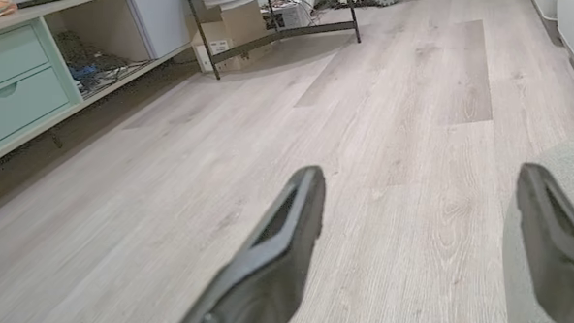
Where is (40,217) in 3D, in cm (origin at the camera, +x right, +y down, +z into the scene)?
(-67.2, 14.9, 161.7)

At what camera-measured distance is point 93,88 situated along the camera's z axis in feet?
6.806

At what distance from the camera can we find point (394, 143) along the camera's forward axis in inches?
53.07

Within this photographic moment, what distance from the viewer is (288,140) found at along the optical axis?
5.173 feet

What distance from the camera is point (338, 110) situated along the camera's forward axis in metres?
1.687

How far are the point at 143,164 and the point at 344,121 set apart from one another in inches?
25.93

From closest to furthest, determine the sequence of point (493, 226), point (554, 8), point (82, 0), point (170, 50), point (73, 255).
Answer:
1. point (493, 226)
2. point (73, 255)
3. point (554, 8)
4. point (82, 0)
5. point (170, 50)

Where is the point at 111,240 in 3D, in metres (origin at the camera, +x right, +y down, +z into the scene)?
(-0.409, 0.184, 1.360)

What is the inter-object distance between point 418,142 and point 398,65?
708 mm

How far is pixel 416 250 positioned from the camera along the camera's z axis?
36.80 inches

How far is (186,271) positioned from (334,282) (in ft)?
1.149

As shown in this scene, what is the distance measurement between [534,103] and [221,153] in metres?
0.973

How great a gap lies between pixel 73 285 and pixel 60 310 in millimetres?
80

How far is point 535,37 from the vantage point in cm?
177.1

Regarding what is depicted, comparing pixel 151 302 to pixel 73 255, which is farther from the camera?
pixel 73 255

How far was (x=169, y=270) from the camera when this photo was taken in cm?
116.3

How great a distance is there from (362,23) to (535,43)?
3.962 ft

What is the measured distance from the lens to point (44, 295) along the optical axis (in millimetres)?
1235

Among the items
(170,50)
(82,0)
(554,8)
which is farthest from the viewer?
(170,50)

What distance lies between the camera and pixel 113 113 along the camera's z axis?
7.858ft

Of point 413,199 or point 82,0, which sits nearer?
point 413,199

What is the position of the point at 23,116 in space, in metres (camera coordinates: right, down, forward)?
(-0.812, -0.152, 1.794)

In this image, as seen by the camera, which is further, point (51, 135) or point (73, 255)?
point (51, 135)
